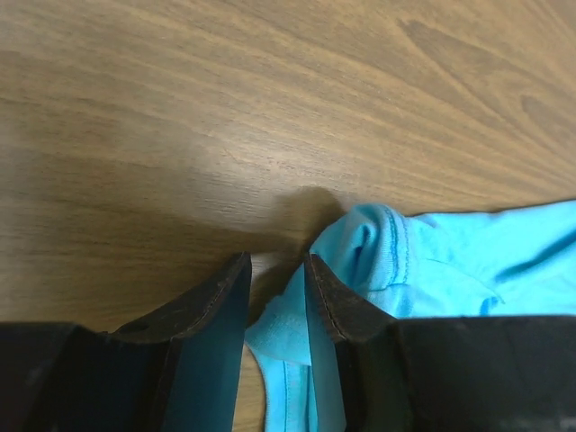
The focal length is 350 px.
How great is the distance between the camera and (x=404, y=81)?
174 millimetres

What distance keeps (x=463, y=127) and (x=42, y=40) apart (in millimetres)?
204

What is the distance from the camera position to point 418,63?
0.176 metres

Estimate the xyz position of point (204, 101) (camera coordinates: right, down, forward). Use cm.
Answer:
(-3.1, -4.3, 12.7)

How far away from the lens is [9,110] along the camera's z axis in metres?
0.100

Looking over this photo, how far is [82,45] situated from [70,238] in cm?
6.1

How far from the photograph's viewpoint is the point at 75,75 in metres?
0.106

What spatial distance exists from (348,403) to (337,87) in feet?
0.437

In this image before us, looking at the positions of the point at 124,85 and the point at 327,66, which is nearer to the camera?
the point at 124,85

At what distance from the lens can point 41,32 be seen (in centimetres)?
9.9

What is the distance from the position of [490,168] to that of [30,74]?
0.809 ft

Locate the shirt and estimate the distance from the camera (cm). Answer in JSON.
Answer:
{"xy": [450, 261], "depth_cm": 22.7}

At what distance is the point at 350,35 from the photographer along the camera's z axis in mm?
151

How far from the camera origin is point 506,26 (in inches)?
8.04

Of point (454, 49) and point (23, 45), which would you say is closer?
point (23, 45)

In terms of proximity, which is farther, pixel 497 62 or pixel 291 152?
pixel 497 62

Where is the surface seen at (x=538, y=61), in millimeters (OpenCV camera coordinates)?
(164, -106, 231)

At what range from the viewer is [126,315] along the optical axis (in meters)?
0.133
